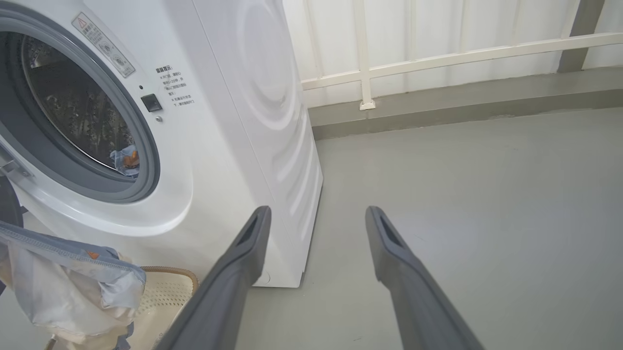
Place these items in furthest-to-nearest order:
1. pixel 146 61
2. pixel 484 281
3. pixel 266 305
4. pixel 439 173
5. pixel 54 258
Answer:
pixel 439 173, pixel 266 305, pixel 484 281, pixel 54 258, pixel 146 61

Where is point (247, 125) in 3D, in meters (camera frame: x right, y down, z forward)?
(-0.093, -0.070, 0.341)

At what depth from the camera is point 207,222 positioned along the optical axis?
0.40 metres

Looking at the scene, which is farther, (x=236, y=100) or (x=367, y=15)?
(x=367, y=15)

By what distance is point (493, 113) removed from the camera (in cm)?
84.8

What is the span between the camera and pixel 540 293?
14.64 inches

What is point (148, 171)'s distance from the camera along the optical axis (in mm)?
372

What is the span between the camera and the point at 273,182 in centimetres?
40.9

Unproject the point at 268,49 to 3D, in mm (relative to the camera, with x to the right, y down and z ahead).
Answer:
(-78, -225, 423)

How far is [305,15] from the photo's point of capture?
85.8 cm

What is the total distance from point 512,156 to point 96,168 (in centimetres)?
103.3

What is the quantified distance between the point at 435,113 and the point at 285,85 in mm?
646

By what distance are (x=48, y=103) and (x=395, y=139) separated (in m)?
0.95

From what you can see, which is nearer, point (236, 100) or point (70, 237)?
point (236, 100)

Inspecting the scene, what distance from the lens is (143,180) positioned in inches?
15.18

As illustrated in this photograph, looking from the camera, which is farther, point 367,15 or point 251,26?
point 367,15

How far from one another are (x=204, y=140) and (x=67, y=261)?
264 mm

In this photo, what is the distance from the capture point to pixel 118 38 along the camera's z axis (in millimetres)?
243

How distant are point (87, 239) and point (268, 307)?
1.407 ft

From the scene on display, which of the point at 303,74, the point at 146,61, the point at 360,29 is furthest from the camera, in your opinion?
the point at 303,74

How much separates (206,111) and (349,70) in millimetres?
811

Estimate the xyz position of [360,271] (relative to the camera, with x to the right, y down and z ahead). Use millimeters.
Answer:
(102, 205, 496)

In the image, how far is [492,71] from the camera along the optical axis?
936 mm
